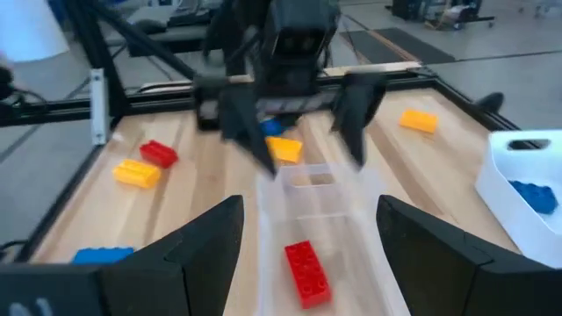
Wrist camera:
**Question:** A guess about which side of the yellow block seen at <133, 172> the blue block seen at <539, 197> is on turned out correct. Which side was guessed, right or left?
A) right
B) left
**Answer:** A

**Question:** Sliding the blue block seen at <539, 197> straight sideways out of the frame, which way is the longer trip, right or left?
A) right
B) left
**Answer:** B

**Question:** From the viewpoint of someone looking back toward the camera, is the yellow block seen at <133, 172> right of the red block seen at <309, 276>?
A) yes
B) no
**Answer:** A

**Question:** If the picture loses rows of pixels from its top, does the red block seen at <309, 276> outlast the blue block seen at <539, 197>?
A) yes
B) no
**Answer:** A

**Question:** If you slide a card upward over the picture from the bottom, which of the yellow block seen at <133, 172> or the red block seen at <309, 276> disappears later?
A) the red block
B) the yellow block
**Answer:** B

